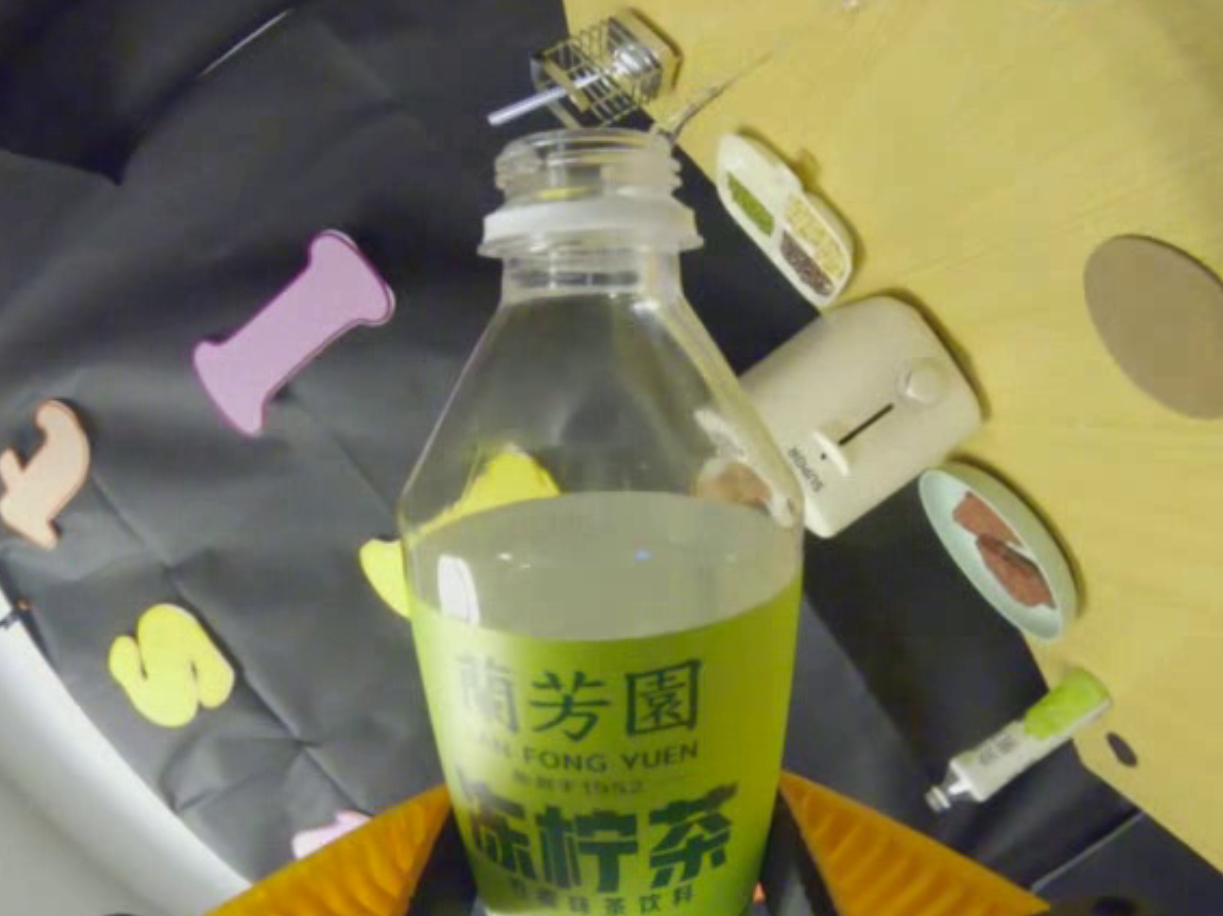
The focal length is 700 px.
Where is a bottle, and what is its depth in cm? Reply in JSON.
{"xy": [594, 505], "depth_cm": 8.8}
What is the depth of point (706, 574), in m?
0.089
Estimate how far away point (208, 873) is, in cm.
105.3
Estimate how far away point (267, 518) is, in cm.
82.0
